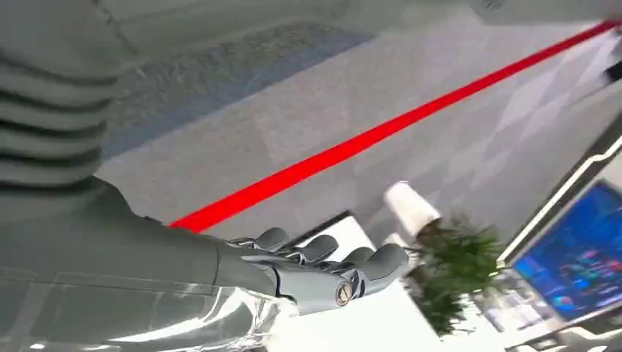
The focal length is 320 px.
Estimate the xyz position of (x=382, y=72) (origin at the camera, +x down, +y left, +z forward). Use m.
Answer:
(-0.551, -0.370, 1.657)

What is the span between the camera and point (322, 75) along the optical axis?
1469mm

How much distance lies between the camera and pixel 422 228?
2309 millimetres

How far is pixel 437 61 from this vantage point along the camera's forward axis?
5.960 ft

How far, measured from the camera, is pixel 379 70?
64.35 inches

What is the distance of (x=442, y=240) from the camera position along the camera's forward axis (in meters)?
2.228

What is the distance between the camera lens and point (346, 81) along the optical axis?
1572 millimetres

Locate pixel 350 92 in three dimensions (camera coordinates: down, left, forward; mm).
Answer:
(-439, -198, 1632)

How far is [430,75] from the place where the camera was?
1867 mm

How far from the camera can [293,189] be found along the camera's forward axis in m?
1.905

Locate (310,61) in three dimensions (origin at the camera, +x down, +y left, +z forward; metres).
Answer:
(-0.511, 0.005, 1.393)

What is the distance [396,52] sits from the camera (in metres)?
1.610
